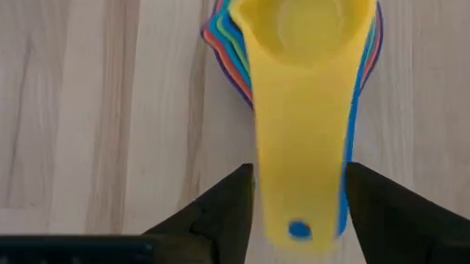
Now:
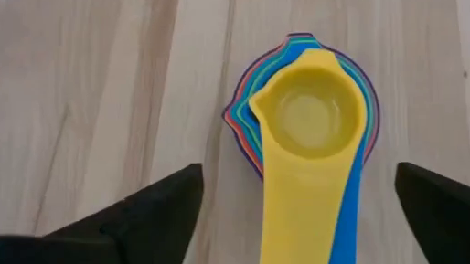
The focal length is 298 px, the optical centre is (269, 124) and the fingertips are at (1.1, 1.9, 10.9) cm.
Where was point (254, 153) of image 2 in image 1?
[240, 75]
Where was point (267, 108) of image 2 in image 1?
[251, 11]
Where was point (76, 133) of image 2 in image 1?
[43, 67]
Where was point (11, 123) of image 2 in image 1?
out of view
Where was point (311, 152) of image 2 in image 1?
[307, 58]
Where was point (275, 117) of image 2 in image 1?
[261, 20]
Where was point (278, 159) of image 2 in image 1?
[267, 66]
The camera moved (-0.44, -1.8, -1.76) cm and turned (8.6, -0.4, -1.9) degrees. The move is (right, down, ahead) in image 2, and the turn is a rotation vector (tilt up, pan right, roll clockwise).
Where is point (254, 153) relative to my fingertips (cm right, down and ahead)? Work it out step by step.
Match in image 1: (240, 75)
Lens distortion: small
Without the rotation = (240, 75) rotated by (-8.6, 0.4, 1.9) degrees = (243, 119)
Parallax in y = 119 - 153 = -34 px
Pixels from centre = 119 - 124 = -5 px
Depth = (focal length · move down - pixels from centre · move ahead) / parallax = (298 · (-1.8) - (-5) · (-1.76)) / (-34) = (-536.4 - 8.8) / (-34) = -545.2 / (-34) = 16.0 cm
Right of the camera = (x - centre x) · depth / focal length = (254 - 269) · 16.0 / 298 = -0.8 cm
Down from the camera = (y - centre y) · depth / focal length = (153 - 124) · 16.0 / 298 = 1.6 cm
Offset = (right, down, depth) - fingertips = (-0.8, 1.6, 16.0) - (1.1, 1.9, 10.9) = (-1.9, -0.3, 5.1) cm
Between the fingers? no
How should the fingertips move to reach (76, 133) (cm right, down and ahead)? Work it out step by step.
Match in image 1: (43, 67)
Lens distortion: small
Without the rotation = (43, 67) rotated by (-8.6, 0.4, 1.9) degrees = (52, 105)
Parallax in y = 105 - 133 = -28 px
Pixels from centre = 105 - 124 = -19 px
Depth = (focal length · move down - pixels from centre · move ahead) / parallax = (298 · (-1.8) - (-19) · (-1.76)) / (-28) = (-536.4 - 33.44) / (-28) = -569.84 / (-28) = 20.4 cm
Right of the camera ≈ -13.4 cm
Down from the camera ≈ 0.6 cm
Offset = (right, down, depth) - fingertips = (-13.4, 0.6, 20.4) - (1.1, 1.9, 10.9) = (-14.5, -1.3, 9.5) cm
Between the fingers? no
